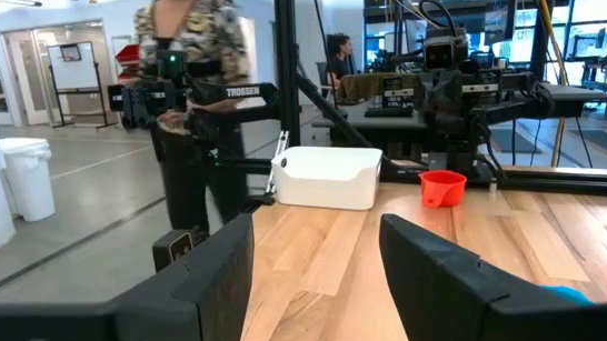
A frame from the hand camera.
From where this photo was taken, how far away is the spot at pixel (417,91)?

59.7 centimetres

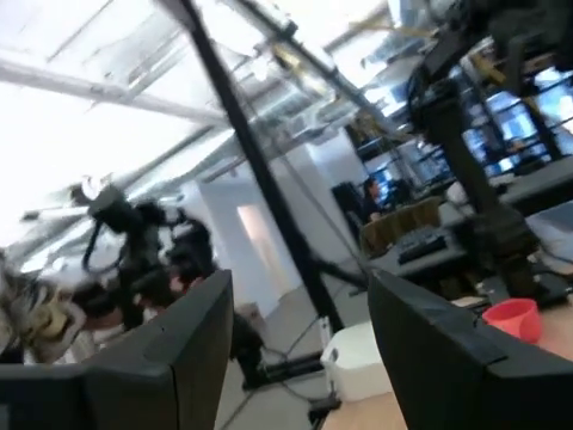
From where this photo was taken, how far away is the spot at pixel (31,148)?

354.5 centimetres

